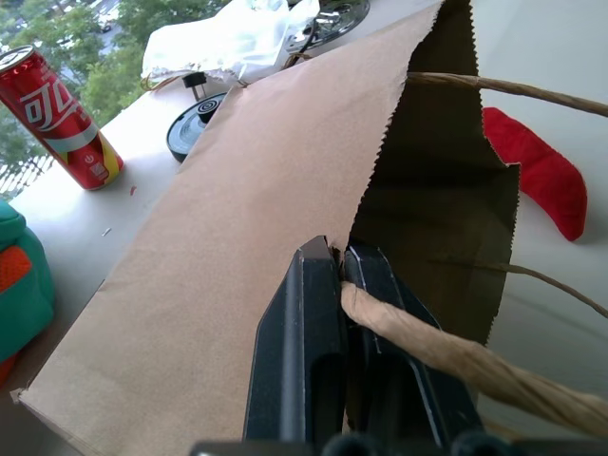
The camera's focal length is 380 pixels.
the red chili toy at <537, 171> observed depth = 0.235 meters.
pixel <145, 69> range from camera = 0.547 meters.
closest between pixel <542, 195> and pixel <271, 57> = Pixel <542, 195>.
